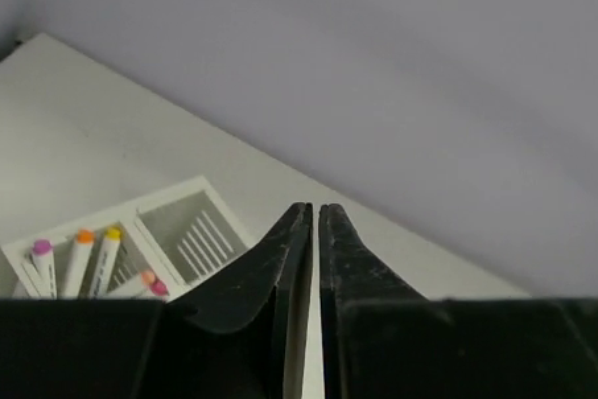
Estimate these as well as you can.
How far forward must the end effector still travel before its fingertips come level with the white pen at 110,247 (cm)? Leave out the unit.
12.4
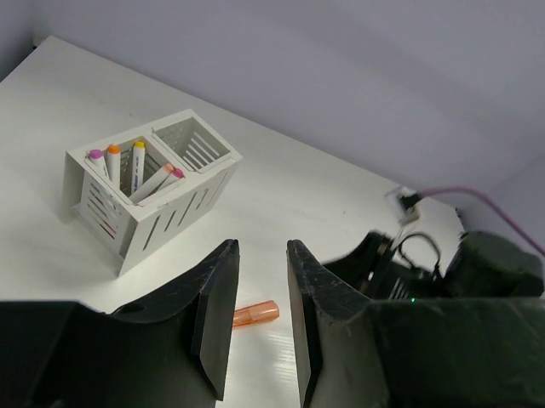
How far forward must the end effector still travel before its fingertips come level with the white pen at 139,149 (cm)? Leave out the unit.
22.5
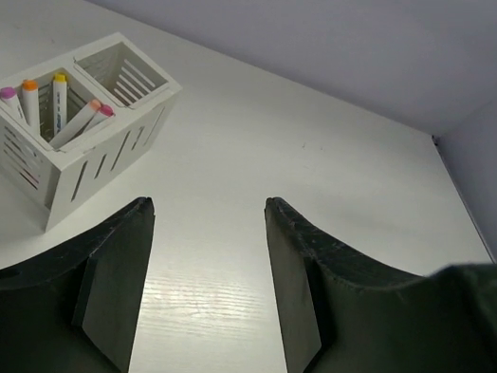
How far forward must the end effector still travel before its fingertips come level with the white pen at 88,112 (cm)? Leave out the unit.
19.5
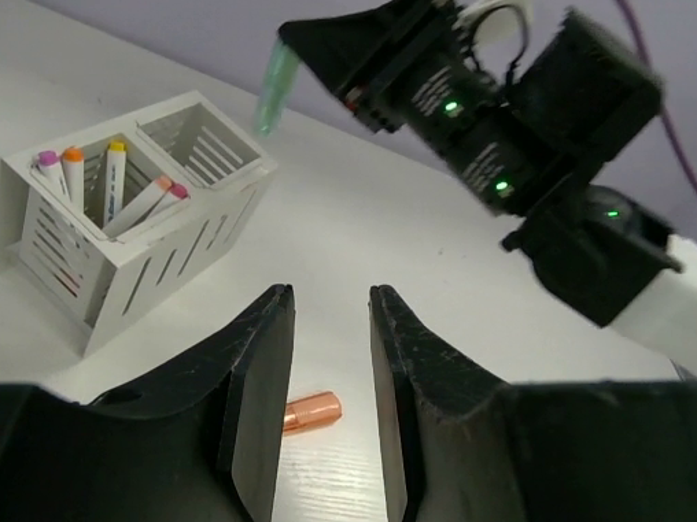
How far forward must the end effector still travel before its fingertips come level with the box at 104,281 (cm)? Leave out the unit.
12.0
